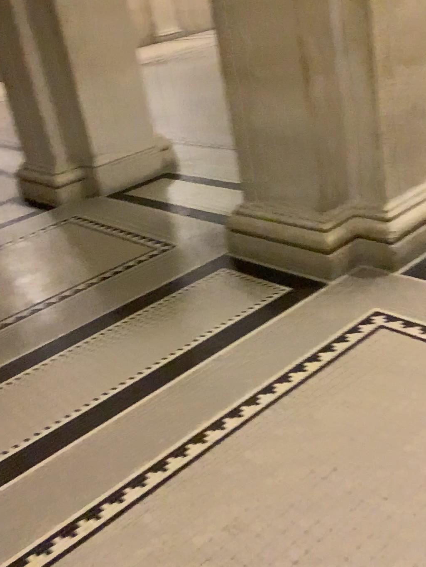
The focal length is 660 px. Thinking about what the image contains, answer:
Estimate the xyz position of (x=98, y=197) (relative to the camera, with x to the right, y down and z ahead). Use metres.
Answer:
(-0.85, -0.64, 4.92)

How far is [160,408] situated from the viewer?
237 cm

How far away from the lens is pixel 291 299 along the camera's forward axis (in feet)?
9.61

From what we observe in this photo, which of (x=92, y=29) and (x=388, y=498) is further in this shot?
(x=92, y=29)

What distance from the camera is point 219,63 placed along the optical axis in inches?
116

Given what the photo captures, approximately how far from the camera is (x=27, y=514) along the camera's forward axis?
1998 mm

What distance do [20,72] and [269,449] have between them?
3624 millimetres

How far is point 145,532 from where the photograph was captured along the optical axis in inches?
73.1

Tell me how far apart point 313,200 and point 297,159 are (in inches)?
8.3

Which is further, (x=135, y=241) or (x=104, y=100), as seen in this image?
(x=104, y=100)

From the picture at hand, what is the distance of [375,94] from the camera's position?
2902 mm

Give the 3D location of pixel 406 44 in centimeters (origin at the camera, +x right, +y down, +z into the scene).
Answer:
(83, -102, 277)

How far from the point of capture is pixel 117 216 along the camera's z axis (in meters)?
4.44

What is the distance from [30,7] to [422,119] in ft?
9.91

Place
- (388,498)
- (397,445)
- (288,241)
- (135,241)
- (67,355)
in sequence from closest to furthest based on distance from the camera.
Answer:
(388,498) < (397,445) < (67,355) < (288,241) < (135,241)

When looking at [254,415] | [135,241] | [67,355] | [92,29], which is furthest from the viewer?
[92,29]

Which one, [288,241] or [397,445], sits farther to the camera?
[288,241]

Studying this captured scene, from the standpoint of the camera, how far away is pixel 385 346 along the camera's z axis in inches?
97.0

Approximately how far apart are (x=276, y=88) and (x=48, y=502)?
1.97 metres

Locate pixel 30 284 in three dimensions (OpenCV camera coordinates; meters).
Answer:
(-1.00, 0.00, 3.62)

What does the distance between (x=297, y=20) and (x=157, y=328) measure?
4.75ft

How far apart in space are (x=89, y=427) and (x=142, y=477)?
363 mm

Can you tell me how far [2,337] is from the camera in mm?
3107
